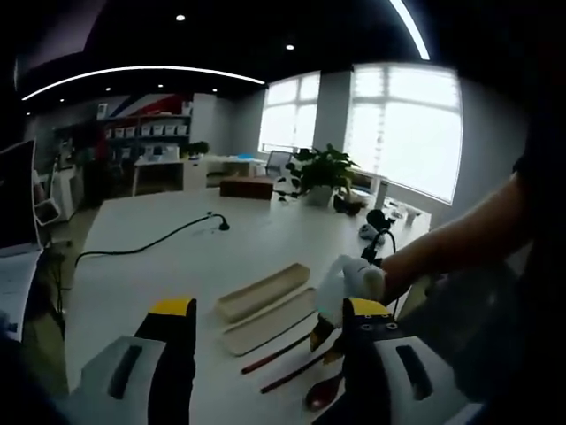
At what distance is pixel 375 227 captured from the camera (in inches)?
30.20

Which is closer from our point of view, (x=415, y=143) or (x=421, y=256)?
(x=421, y=256)

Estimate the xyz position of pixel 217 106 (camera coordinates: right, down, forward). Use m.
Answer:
(-1.825, -3.462, 5.128)

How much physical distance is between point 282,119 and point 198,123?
276.8 centimetres

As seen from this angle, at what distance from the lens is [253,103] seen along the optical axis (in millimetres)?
4646

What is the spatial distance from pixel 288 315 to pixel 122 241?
1.832ft

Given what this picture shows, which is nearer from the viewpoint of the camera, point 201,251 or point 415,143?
point 201,251

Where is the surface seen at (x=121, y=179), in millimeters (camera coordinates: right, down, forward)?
(-3877, -884, 3504)

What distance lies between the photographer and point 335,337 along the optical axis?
285 millimetres

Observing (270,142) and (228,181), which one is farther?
(270,142)

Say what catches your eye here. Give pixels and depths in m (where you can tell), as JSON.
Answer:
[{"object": "chopsticks", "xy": [279, 352], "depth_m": 0.252}, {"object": "case halves", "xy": [262, 292], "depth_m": 0.383}, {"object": "spoon", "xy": [322, 395]}, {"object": "potted plant", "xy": [318, 173], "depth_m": 1.033}]

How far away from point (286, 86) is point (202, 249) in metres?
4.432

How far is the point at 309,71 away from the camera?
2968 mm

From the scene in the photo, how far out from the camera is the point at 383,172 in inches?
90.45

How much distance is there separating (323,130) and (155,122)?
4615 millimetres

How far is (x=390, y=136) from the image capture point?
6.893 feet

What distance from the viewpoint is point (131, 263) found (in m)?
0.384

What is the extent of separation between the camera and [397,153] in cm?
207.2
